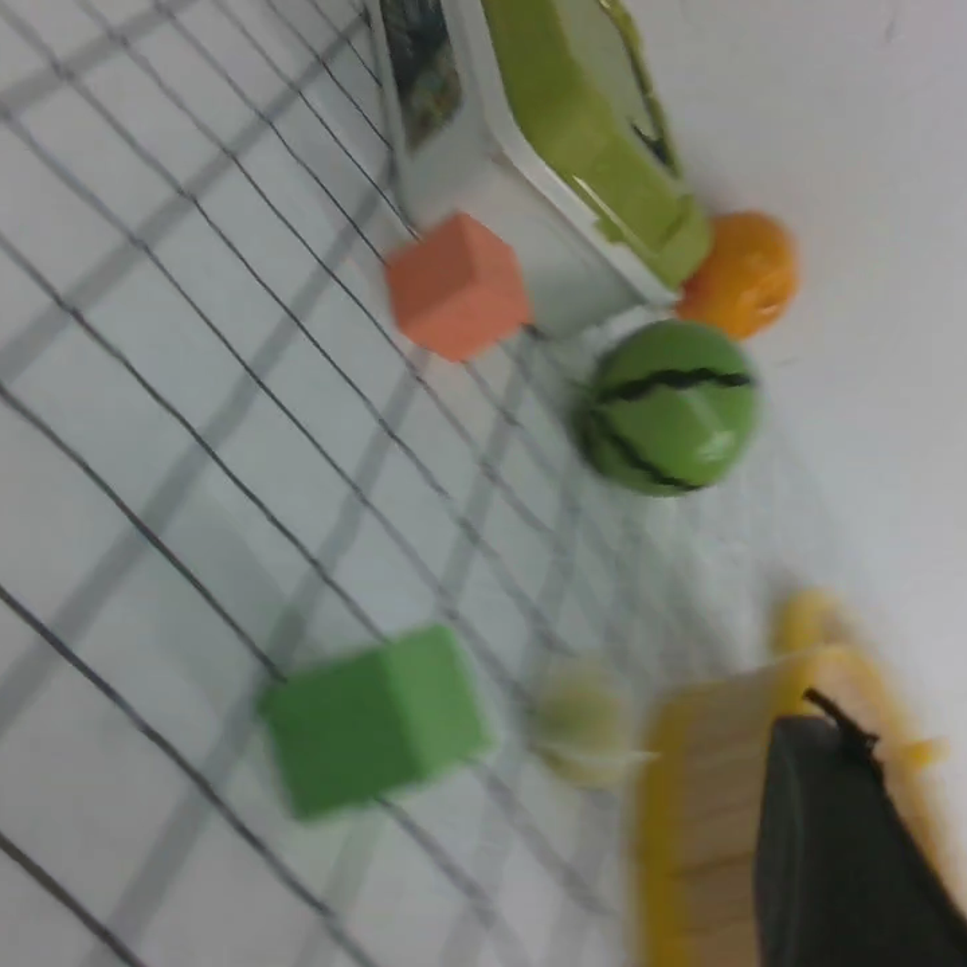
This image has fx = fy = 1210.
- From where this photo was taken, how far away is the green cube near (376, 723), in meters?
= 0.269
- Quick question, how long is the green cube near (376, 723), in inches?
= 1.9
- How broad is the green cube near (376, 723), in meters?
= 0.031
